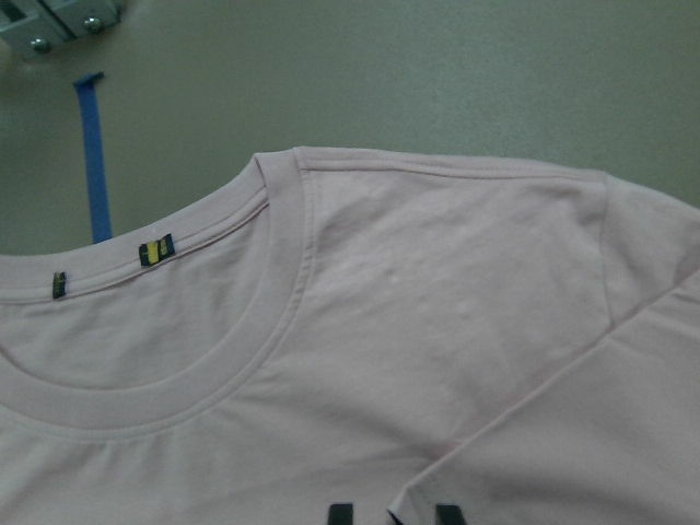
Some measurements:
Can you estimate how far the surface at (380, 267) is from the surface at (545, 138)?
I get 0.093 m.
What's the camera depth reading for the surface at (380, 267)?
Approximately 0.214 m.
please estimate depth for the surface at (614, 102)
The depth is 0.222 m.
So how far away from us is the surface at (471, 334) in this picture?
That's 0.197 m.
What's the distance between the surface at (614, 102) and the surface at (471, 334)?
Approximately 0.122 m.
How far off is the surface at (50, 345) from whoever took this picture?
I'd say 0.230 m.
